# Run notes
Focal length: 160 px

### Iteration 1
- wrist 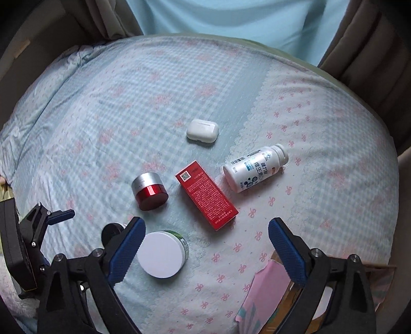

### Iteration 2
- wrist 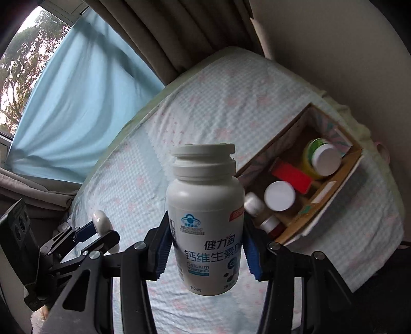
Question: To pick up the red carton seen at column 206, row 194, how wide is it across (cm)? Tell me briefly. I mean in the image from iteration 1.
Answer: I'd put it at 4.2 centimetres.

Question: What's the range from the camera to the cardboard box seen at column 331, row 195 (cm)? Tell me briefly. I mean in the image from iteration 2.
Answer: It's 22.5 centimetres away.

